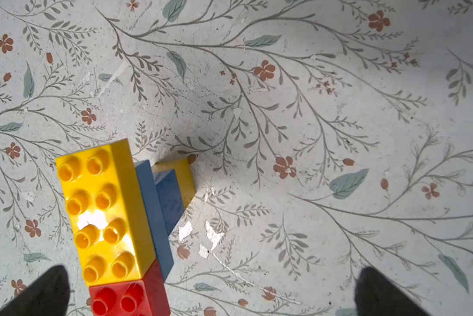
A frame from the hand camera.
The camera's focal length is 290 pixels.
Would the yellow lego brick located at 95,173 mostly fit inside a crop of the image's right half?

No

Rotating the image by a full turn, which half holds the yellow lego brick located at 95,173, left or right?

Left

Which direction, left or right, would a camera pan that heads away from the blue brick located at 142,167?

Right

